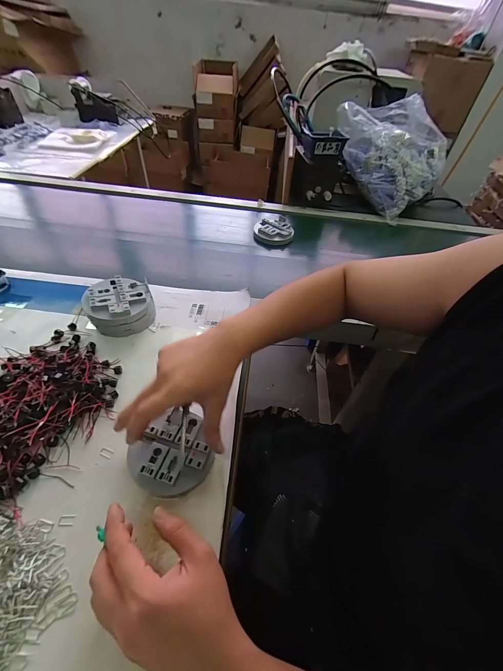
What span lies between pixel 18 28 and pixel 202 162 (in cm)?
124.1

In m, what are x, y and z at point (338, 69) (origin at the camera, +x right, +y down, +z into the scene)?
(0.300, -0.915, 0.989)

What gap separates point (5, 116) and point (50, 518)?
5.212ft

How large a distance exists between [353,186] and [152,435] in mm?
1045

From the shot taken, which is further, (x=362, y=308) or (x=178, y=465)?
(x=362, y=308)

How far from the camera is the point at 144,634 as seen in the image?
20.8cm

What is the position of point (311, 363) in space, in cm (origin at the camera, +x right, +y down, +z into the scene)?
(29.7, 13.8, 141.8)

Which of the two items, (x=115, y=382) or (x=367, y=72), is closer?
(x=115, y=382)

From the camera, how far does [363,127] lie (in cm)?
84.3

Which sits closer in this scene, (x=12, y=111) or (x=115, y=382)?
(x=115, y=382)

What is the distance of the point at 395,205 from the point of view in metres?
0.838

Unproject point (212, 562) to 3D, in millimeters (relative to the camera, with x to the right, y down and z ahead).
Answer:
(-35, 206, 262)

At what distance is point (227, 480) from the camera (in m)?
0.353

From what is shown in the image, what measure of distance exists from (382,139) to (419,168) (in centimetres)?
13.6

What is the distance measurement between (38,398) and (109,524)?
19.8 cm

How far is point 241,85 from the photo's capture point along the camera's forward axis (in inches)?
85.60

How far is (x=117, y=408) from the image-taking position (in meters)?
0.396

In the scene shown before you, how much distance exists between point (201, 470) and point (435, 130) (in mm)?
1127

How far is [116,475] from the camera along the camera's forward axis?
345 millimetres

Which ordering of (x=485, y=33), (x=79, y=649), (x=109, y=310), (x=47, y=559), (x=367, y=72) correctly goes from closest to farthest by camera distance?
(x=79, y=649) → (x=47, y=559) → (x=109, y=310) → (x=367, y=72) → (x=485, y=33)

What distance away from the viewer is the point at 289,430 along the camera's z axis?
0.581 meters

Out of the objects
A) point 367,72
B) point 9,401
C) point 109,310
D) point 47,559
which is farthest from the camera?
point 367,72

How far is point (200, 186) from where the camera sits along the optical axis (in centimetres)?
239.9
